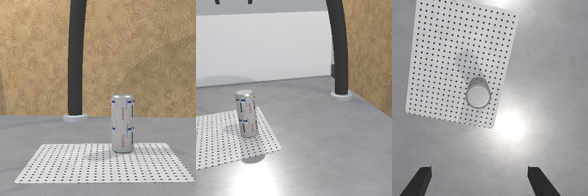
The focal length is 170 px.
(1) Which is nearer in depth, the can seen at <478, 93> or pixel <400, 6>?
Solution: can seen at <478, 93>
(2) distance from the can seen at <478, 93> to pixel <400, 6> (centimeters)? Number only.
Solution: 31.1
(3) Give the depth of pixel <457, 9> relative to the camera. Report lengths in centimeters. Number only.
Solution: 42.8
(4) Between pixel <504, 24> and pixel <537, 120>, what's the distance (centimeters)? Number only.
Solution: 28.2
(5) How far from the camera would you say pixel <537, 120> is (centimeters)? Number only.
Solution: 51.1
